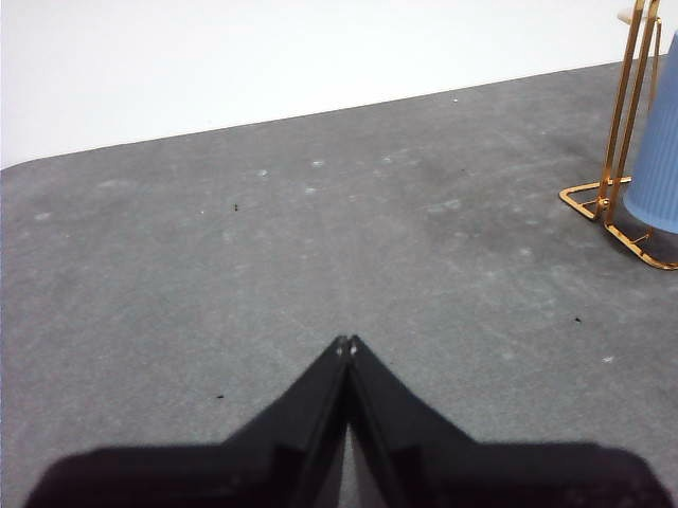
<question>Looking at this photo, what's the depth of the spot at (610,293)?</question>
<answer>The range from the camera to the spot at (610,293) is 31.2 cm.</answer>
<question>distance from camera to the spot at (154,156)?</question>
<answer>From the lens, the spot at (154,156) is about 63.4 cm away.</answer>
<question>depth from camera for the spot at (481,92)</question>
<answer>The camera sees the spot at (481,92) at a depth of 69.5 cm.</answer>
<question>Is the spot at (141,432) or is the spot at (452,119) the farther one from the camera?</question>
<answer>Between the spot at (141,432) and the spot at (452,119), the greater distance from the camera belongs to the spot at (452,119).</answer>
